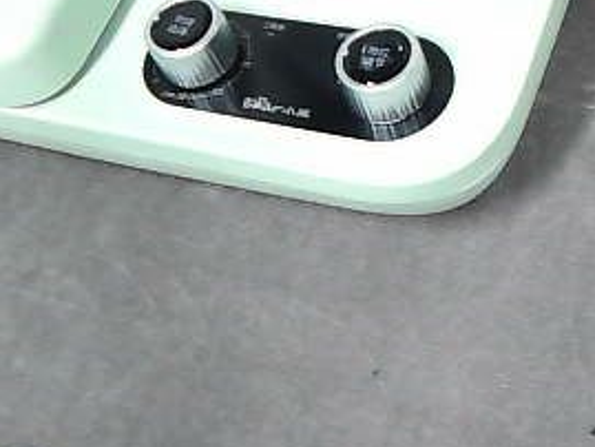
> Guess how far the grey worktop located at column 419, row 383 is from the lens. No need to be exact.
roughly 0.38m
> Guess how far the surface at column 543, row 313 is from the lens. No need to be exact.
roughly 0.38m
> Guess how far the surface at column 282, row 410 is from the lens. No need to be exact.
roughly 0.39m
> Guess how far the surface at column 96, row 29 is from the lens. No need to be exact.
roughly 0.43m
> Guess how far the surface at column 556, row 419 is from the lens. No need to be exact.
roughly 0.35m
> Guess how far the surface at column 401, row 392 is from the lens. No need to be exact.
roughly 0.38m
